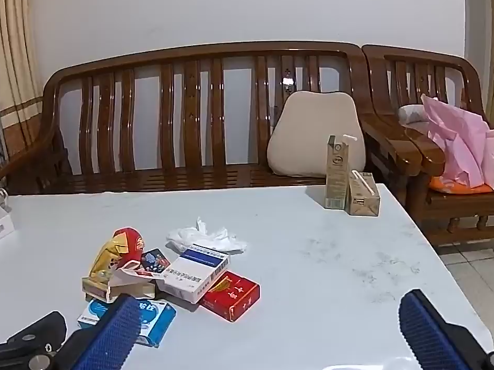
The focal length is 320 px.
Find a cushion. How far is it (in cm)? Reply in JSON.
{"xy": [311, 117], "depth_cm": 134.4}
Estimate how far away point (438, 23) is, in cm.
139.9
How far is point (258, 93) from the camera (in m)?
1.476
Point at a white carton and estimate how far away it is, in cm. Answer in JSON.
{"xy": [198, 268], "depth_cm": 39.3}
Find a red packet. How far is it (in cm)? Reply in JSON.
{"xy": [233, 294], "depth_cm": 37.9}
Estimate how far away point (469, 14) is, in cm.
256.5
